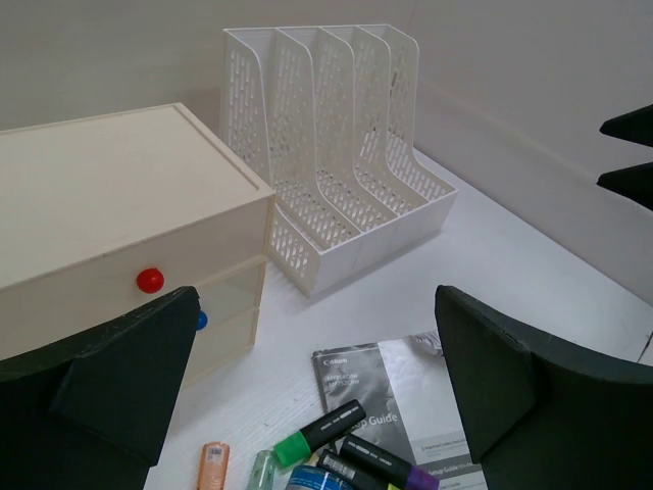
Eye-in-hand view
Starting at the booklet and applying the offset to the red round knob twice, on which side of the red round knob do you land, left or right?
A: right
B: left
Answer:
B
If x increases rightward in the image, is the image x of the booklet minus the image x of the red round knob positive or negative?
A: positive
B: negative
Answer:
A
Suppose a leash fixed at the camera lets a toy go as far as the red round knob at most. Could the toy get to the booklet?
A: no
B: yes
Answer:
A
